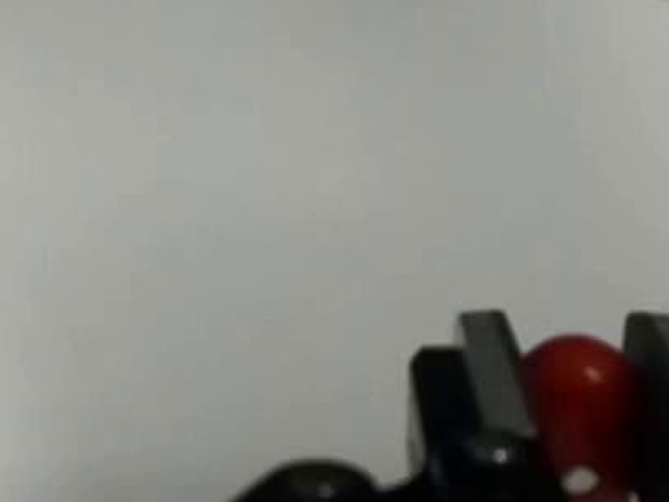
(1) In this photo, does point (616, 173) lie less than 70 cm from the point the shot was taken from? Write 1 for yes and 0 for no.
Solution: 1
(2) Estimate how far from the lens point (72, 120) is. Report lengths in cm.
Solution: 31.1 cm
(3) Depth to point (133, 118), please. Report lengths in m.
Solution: 0.312 m
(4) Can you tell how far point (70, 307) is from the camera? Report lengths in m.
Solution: 0.312 m
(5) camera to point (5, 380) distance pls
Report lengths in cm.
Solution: 31.2 cm
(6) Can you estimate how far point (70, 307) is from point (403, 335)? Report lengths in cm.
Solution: 8.6 cm
